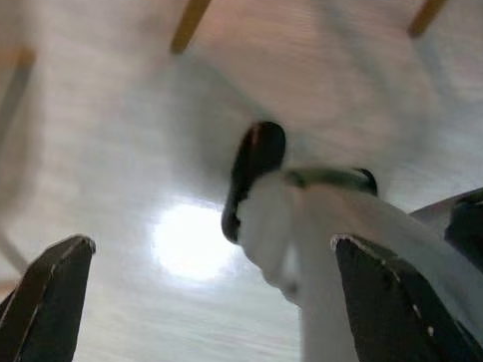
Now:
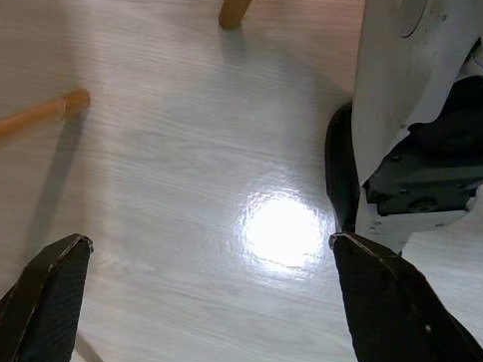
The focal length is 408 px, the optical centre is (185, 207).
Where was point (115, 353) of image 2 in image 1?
hidden
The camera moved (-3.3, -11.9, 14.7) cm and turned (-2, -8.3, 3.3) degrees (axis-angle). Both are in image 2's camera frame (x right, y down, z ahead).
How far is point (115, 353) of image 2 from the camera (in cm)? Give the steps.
Match in image 1: hidden, so can't triangulate
Depth ≈ 61.4 cm
